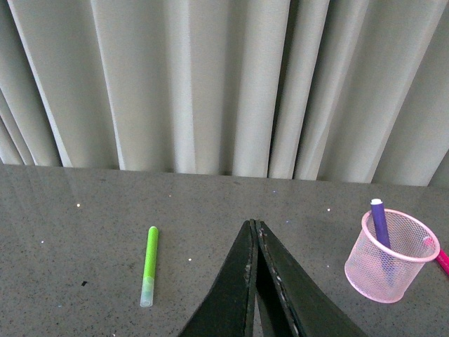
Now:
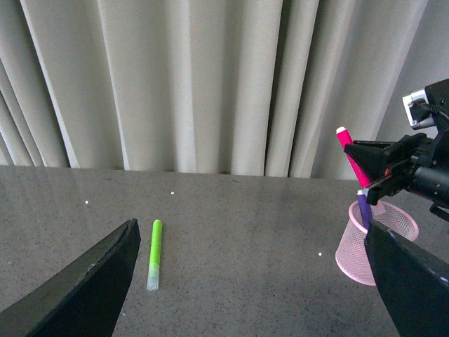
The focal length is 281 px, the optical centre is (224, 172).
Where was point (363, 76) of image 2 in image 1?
[377, 73]
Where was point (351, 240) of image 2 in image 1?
[363, 253]
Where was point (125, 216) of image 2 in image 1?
[118, 221]
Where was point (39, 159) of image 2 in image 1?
[29, 157]
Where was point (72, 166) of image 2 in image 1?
[64, 165]
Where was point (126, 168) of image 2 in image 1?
[122, 168]
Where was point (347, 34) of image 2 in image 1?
[362, 27]
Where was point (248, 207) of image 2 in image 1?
[250, 212]
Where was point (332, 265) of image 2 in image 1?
[341, 279]
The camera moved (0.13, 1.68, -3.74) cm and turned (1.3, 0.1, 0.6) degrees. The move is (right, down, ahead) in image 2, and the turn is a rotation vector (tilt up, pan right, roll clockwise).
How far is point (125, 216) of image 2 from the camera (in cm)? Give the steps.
Match in image 1: (118, 221)
Lens distortion: small
With the camera's turn undone = (118, 221) rotated by (-1.3, -0.1, -0.6) degrees = (118, 229)
Shift in y = 229 - 216 = 13 px
Pixels from centre = 229 - 172 = 57 px
Depth = (focal length * move down - pixels from centre * move ahead) / shift = (281 * 1.68 - 57 * (-3.74)) / 13 = (472.08 - (-213.18)) / 13 = 685.26 / 13 = 52.7 cm
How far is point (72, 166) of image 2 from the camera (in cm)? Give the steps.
Match in image 1: (64, 165)
Lens distortion: small
With the camera's turn undone = (64, 165) rotated by (-1.3, -0.1, -0.6) degrees = (63, 173)
Shift in x = 63 - 72 = -9 px, too small to triangulate
Depth: about 65.9 cm
